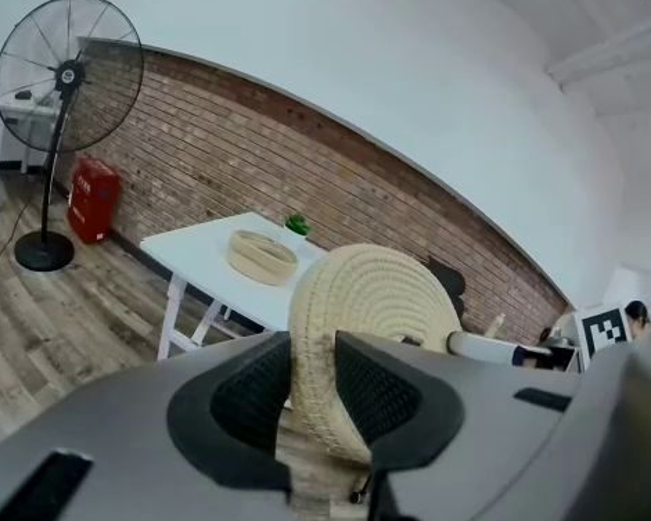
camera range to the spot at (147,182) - 107 cm.
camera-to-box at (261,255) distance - 54 cm.
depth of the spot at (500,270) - 137 cm.
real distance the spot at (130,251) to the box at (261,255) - 145 cm.
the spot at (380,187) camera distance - 115 cm.
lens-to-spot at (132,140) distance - 96 cm.
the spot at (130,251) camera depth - 121 cm.
